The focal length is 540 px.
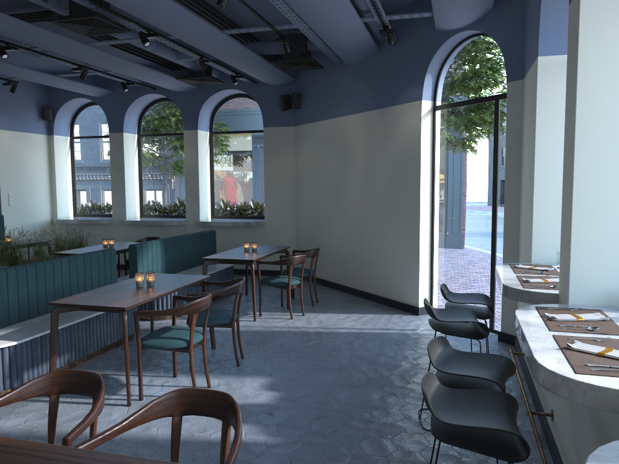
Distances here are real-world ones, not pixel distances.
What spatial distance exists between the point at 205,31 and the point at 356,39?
1779 mm

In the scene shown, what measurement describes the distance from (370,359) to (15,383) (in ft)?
9.95

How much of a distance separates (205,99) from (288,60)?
2.81m

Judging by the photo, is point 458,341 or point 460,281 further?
point 460,281

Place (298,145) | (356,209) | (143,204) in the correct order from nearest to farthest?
1. (356,209)
2. (298,145)
3. (143,204)

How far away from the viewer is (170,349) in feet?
13.8

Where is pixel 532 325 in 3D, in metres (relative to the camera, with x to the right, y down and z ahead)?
(1.05, 0.44, 2.51)

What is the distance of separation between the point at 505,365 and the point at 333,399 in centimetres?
175

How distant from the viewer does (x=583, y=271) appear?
2.91m

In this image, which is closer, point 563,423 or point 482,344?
point 563,423

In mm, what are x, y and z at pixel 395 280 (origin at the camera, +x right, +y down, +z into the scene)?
(1146, 652, 7185)

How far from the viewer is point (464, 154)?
627 centimetres

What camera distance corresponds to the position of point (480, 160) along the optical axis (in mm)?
6061

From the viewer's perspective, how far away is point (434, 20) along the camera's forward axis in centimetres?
588

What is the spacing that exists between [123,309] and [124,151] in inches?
280

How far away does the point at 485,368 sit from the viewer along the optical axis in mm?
2691

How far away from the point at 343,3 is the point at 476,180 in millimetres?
2438

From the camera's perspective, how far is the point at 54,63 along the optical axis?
386 inches

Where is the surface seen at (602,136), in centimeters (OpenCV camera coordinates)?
(155, -50, 283)

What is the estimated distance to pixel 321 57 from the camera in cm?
853

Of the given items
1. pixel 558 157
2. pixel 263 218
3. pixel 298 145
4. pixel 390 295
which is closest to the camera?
pixel 558 157

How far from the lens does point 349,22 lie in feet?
19.0

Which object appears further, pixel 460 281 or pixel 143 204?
pixel 143 204
